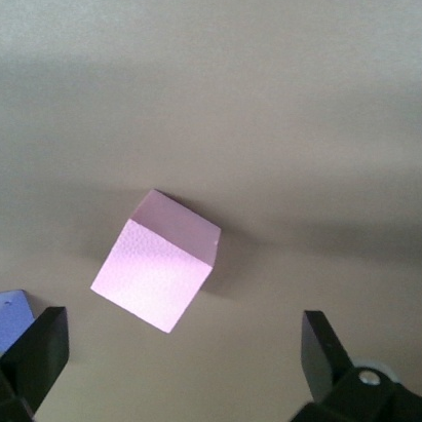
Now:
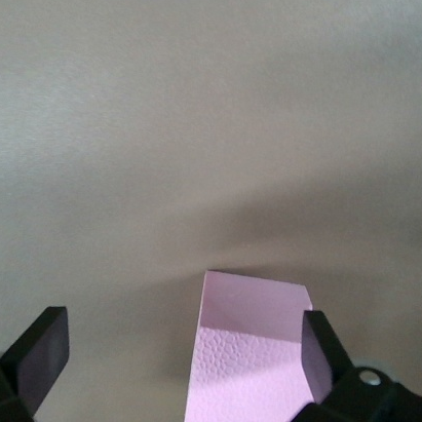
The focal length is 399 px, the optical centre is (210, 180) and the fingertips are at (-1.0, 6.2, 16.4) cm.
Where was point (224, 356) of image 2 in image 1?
[138, 246]
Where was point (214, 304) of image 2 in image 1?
[147, 210]
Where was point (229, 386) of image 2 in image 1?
[134, 268]
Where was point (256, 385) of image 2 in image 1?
[153, 275]
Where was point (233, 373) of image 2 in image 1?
[140, 260]
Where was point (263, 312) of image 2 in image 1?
[179, 229]
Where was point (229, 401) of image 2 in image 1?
[130, 279]
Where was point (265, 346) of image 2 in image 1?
[169, 249]
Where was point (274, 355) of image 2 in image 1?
[173, 258]
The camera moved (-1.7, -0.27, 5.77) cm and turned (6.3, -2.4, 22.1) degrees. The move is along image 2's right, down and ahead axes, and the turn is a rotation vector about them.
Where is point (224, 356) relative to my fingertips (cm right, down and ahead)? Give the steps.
In image 1: (138, 246)
Lens distortion: small
Corrected for the turn = (138, 246) rotated by (-6.3, 2.4, -22.1) degrees = (192, 310)
Disparity in y = 310 − 356 = -46 px
Pixels from centre = 310 − 180 = 130 px
Depth = (focal length × move down − pixels from centre × move ahead) / disparity = (399 × (-0.27) − 130 × 5.77) / (-46) = (-107.73 − 750.1) / (-46) = -857.83 / (-46) = 18.6 cm
Right of the camera = (x − centre x) × depth / focal length = (224 − 210) × 18.6 / 399 = 0.7 cm
Down from the camera = (y − centre y) × depth / focal length = (356 − 180) × 18.6 / 399 = 8.2 cm
Offset = (right, down, depth) − fingertips = (0.7, 8.2, 18.6) − (-1.0, 6.2, 16.4) = (1.7, 2.0, 2.2) cm
Between the fingers? no
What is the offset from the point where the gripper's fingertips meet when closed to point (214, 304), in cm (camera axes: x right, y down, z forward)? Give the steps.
In image 1: (147, 210)
Lens distortion: small
Corrected for the turn = (147, 210) rotated by (-6.3, 2.4, -22.1) degrees = (187, 272)
Disparity in y = 272 − 304 = -32 px
Pixels from centre = 272 − 180 = 92 px
Depth = (focal length × move down − pixels from centre × move ahead) / disparity = (399 × (-0.27) − 92 × 5.77) / (-32) = (-107.73 − 530.84) / (-32) = -638.57 / (-32) = 20.0 cm
Right of the camera = (x − centre x) × depth / focal length = (214 − 210) × 20.0 / 399 = 0.2 cm
Down from the camera = (y − centre y) × depth / focal length = (304 − 180) × 20.0 / 399 = 6.2 cm
Offset = (right, down, depth) − fingertips = (0.2, 6.2, 20.0) − (-1.0, 6.2, 16.4) = (1.2, 0.0, 3.6) cm
Between the fingers? no
